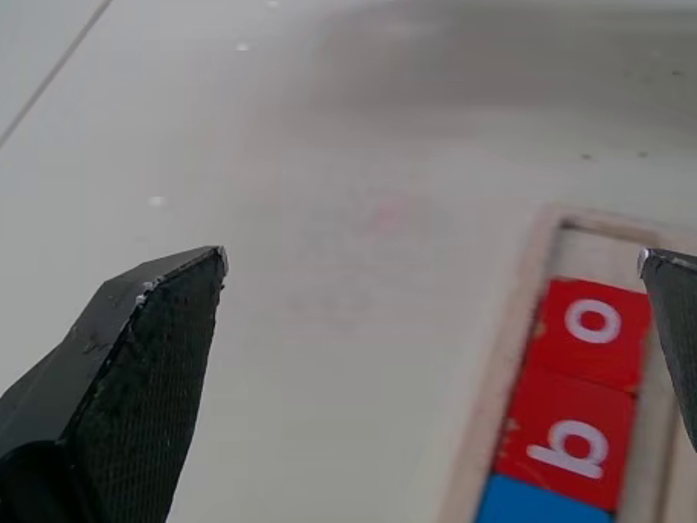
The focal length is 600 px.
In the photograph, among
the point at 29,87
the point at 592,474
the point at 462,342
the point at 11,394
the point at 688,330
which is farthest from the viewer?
the point at 29,87

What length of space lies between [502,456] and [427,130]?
5.01 inches

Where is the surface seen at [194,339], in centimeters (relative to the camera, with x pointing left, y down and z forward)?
(2.2, 1.1, 8.8)

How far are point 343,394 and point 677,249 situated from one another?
0.114 m

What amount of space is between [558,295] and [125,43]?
0.248 meters

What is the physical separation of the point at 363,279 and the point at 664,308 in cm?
12.1

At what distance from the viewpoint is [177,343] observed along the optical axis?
82 mm

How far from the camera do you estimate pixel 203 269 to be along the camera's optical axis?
9.2 cm

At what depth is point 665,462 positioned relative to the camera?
154 millimetres

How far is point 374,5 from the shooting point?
276 mm

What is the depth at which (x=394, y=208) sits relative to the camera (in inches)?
8.59

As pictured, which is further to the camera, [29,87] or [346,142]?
[29,87]

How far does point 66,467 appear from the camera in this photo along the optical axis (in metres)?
0.060

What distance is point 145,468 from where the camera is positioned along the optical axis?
7.3 cm

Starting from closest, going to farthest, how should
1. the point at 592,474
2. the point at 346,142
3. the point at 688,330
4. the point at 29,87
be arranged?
the point at 688,330 < the point at 592,474 < the point at 346,142 < the point at 29,87

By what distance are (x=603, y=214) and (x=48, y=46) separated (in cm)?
28.8

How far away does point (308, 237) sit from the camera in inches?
8.63

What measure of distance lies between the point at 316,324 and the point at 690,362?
0.130 meters

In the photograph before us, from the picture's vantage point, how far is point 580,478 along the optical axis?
15.1 cm

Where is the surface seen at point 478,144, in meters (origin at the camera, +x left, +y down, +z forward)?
(-0.049, -0.045, 0.225)

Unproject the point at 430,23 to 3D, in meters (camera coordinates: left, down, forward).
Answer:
(-0.037, -0.106, 0.262)

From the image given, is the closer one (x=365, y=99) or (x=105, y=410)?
(x=105, y=410)
